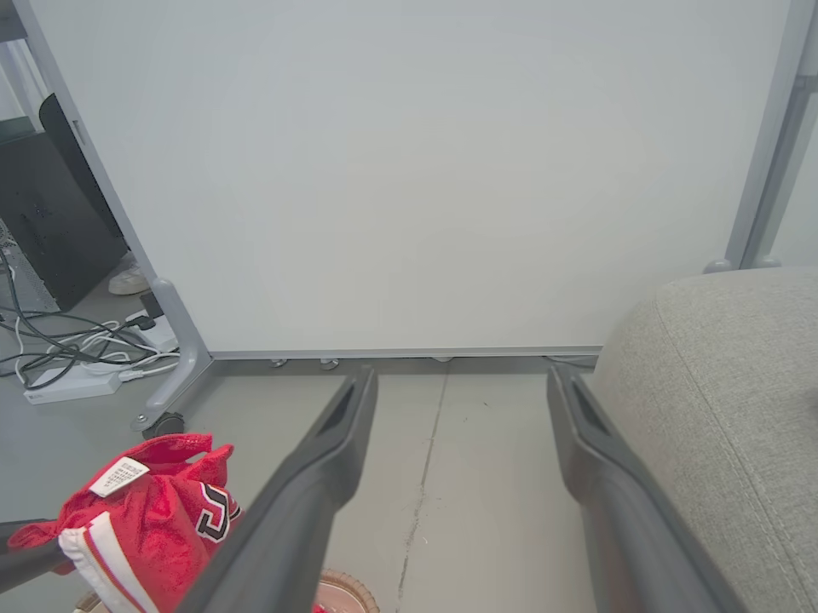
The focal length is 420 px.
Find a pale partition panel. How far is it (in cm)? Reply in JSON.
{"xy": [422, 170], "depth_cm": 58.6}
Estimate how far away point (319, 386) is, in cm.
80.1
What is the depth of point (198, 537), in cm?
25.0
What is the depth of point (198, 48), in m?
0.513
